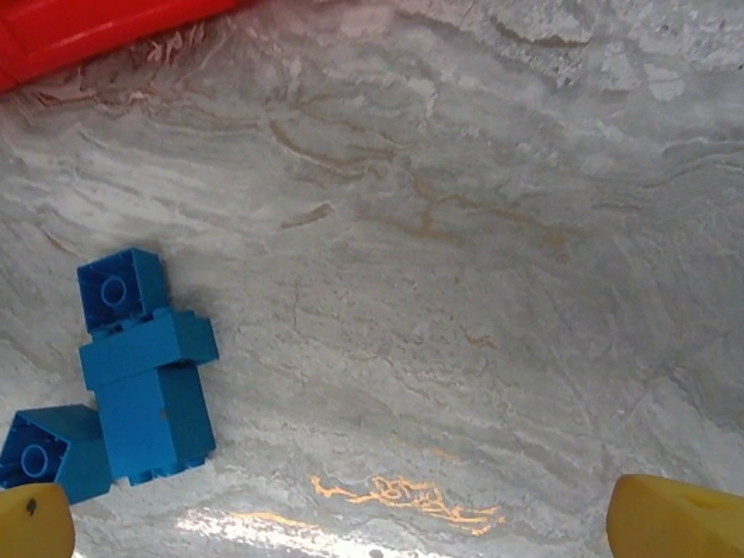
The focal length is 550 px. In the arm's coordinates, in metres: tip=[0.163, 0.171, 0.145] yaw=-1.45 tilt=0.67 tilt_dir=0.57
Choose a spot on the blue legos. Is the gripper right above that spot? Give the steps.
Blue legos: at (146, 379)
Going straight down, the gripper lands at: (447, 435)
Error right in the picture: about -0.114 m
Error up in the picture: about 0.025 m
Picture right, in the arm's axes = (cos(yaw), sin(yaw)) = (cos(-1.45), sin(-1.45)) = (0.121, -0.993)
Picture up, in the arm's axes = (-sin(yaw), cos(yaw)) = (0.993, 0.121)
Move = error right * picture right + error up * picture up = -0.114 * (0.121, -0.993) + 0.025 * (0.993, 0.121) = (0.011, 0.116) m
Target = tip + move = (0.163, 0.171) + (0.011, 0.116) = (0.174, 0.287) m
Length of the move = sqrt(0.011^2 + 0.116^2) = 0.117 m
Lined up (within 0.02 m)? 0.117 >= 0.02, so no
